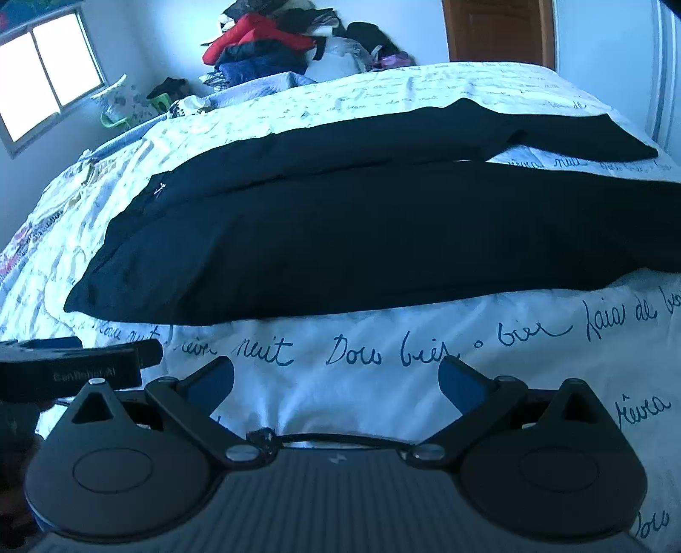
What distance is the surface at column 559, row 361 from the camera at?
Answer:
about 142 mm
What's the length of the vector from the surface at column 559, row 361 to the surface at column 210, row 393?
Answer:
about 173 mm
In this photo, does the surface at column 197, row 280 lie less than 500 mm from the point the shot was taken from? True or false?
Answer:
true
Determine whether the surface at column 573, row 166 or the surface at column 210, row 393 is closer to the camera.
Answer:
the surface at column 210, row 393
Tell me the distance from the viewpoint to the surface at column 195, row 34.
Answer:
about 1924 mm
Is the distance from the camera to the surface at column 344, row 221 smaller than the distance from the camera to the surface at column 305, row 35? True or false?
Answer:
true
